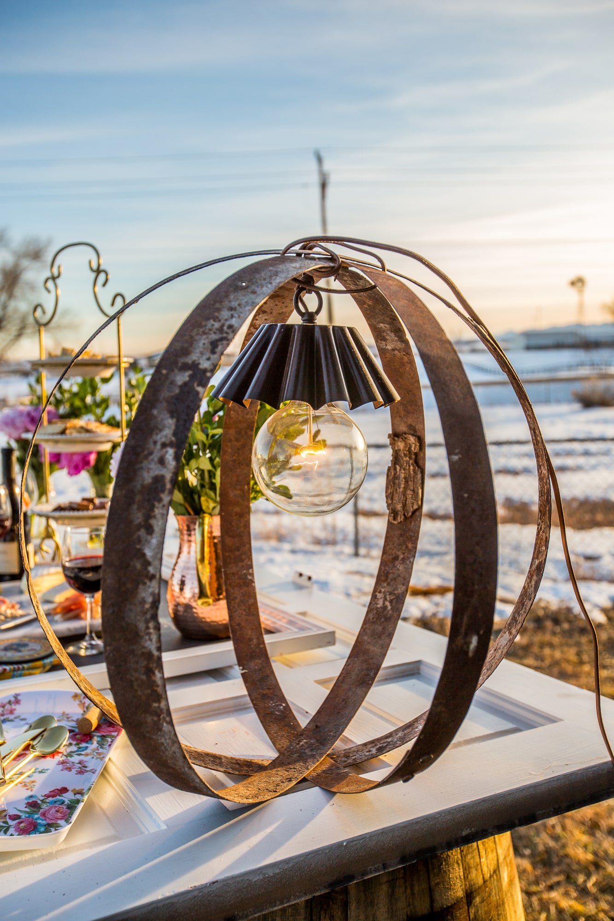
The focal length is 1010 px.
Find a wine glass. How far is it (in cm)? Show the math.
Pixel: (84, 577)
Edge pixels: (82, 527), (87, 655)
Apparent span = √((87 − 82)² + (655 − 527)²) = 128 px
True span ≈ 18.3 cm
Depth = focal length × true span ÷ apparent span = 1010 × 18.3 ÷ 128 = 144.4 cm
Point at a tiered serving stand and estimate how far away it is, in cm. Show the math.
Pixel: (76, 370)
Edge pixels: (54, 561), (87, 243)
Apparent span = √((87 − 54)² + (561 − 243)²) = 320 px
True span ≈ 54.6 cm
Depth = focal length × true span ÷ apparent span = 1010 × 54.6 ÷ 320 = 172.3 cm
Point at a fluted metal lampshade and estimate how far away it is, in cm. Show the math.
Pixel: (306, 368)
Edge pixels: (229, 368), (382, 370)
Apparent span = √((382 − 229)² + (370 − 368)²) = 153 px
True span ≈ 16.3 cm
Depth = focal length × true span ÷ apparent span = 1010 × 16.3 ÷ 153 = 107.6 cm
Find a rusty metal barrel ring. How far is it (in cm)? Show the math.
Pixel: (149, 539)
Edge pixels: (254, 801), (342, 244)
Apparent span = √((342 − 254)² + (801 − 244)²) = 564 px
True span ≈ 52.5 cm
Depth = focal length × true span ÷ apparent span = 1010 × 52.5 ÷ 564 = 94.0 cm
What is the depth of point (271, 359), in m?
1.081
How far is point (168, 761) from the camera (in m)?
0.911
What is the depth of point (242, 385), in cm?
107.8
